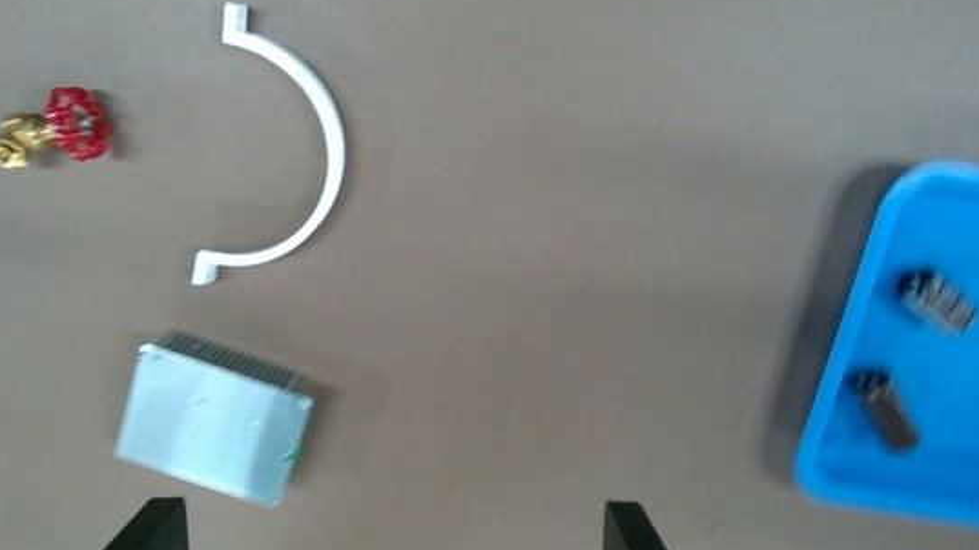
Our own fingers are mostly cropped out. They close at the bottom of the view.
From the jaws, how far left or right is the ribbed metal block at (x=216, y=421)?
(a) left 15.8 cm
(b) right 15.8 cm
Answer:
(a) left 15.8 cm
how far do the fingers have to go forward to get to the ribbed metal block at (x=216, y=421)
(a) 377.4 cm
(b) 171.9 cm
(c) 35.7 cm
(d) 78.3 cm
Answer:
(c) 35.7 cm
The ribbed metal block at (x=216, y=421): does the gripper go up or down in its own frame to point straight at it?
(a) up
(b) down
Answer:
(b) down
